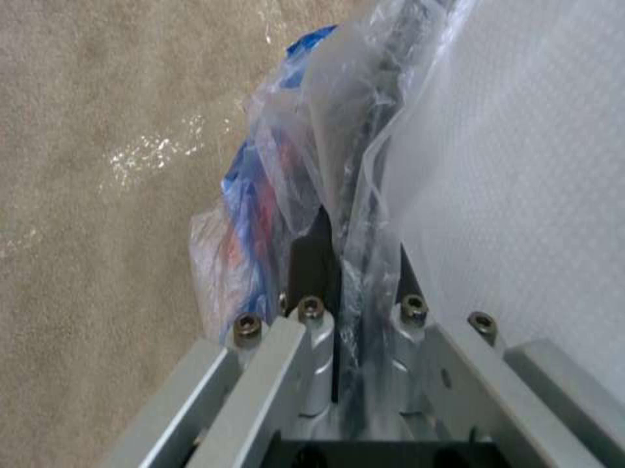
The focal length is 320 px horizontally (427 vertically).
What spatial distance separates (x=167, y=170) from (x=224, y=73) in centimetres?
14.2

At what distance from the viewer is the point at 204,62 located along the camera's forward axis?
1.538 ft

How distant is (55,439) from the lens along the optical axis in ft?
1.174

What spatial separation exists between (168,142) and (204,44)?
0.127 metres

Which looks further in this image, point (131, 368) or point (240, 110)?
point (240, 110)

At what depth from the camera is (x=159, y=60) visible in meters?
0.442

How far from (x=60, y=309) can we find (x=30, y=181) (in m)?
0.117

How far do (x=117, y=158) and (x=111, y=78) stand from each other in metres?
0.080

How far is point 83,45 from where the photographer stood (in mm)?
404

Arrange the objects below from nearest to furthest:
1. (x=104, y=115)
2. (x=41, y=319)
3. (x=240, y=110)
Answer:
(x=41, y=319) < (x=104, y=115) < (x=240, y=110)

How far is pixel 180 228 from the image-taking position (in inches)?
17.09

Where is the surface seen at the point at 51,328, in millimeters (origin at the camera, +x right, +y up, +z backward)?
(-299, -82, -365)

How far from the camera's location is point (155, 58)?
0.440 m

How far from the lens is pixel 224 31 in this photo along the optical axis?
1.592 feet

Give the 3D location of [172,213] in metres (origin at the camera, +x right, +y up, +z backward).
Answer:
(-0.188, 0.020, -0.431)

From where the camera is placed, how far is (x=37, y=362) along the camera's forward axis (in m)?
0.357

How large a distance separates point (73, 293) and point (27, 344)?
0.188 feet

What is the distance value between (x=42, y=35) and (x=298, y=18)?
0.354 m

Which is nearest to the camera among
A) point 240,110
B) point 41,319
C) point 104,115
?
point 41,319

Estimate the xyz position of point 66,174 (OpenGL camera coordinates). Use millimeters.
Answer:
(-296, 53, -384)

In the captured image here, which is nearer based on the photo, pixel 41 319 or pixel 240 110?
pixel 41 319

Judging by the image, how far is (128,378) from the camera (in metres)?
0.393
